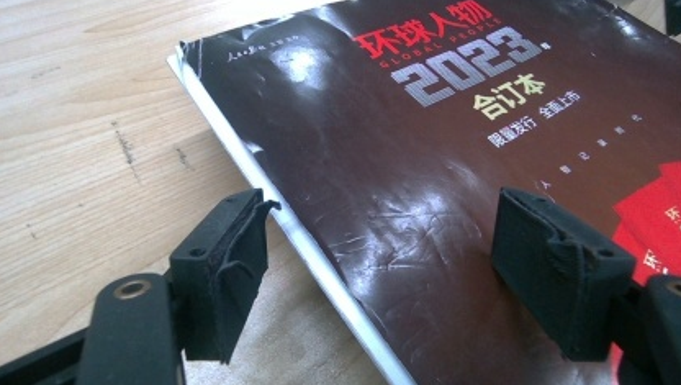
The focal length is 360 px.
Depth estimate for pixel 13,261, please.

13.4 centimeters

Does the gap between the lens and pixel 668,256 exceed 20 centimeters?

No

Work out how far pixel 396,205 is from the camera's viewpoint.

9.6 centimeters

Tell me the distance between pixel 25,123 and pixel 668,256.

25.6 centimeters

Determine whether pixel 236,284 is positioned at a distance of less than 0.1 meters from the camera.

Yes

